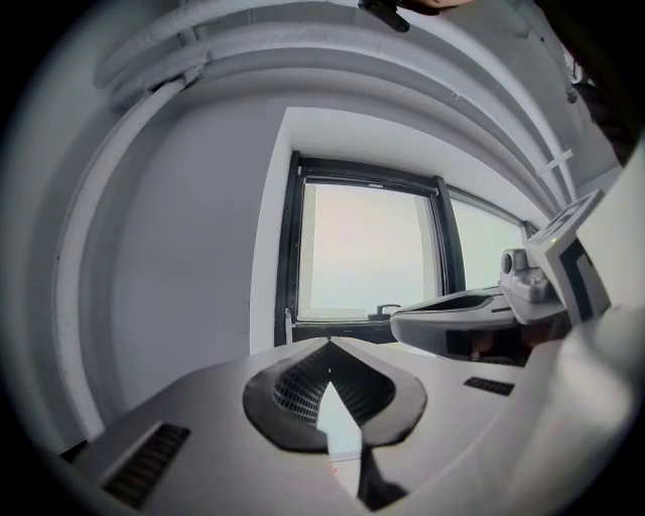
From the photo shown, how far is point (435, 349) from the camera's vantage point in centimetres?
9.3

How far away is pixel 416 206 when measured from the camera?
2.750ft

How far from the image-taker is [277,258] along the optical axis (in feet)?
1.907

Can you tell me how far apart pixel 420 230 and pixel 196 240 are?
1.037 m

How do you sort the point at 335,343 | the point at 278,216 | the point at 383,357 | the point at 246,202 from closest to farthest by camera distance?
the point at 383,357 < the point at 335,343 < the point at 246,202 < the point at 278,216

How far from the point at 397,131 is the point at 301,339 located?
3.344 feet

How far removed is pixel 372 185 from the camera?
74.5 centimetres

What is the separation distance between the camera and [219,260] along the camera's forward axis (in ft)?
1.062

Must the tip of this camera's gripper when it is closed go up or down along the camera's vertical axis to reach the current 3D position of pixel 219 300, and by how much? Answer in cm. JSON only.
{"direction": "down", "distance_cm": 4.0}

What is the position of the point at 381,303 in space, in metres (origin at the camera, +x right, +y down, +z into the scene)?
(0.281, 0.215, 0.713)

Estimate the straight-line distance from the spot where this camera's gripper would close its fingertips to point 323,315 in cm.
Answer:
60.6

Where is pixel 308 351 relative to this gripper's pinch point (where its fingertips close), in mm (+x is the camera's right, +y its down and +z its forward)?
(-18, 3, -24)

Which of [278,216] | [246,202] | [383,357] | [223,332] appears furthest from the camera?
[278,216]

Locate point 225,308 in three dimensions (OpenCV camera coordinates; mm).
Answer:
(-228, 111, 304)

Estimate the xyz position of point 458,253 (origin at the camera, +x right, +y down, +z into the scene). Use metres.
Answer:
(0.735, -0.040, 0.680)

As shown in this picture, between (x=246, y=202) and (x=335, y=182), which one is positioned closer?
(x=246, y=202)

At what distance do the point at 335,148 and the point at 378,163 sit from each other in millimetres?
269

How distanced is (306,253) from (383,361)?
672 mm

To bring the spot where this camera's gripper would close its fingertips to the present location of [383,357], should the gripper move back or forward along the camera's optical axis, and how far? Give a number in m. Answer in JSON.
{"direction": "back", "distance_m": 0.034}

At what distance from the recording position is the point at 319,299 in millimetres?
694

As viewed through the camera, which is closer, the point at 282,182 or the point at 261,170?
the point at 261,170

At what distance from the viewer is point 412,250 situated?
0.782 m

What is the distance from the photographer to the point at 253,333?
321mm

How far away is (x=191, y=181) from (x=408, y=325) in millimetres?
634

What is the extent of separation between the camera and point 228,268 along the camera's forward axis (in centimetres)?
32.2

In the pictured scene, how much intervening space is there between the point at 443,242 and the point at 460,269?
175mm

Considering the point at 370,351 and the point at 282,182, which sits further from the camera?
the point at 282,182
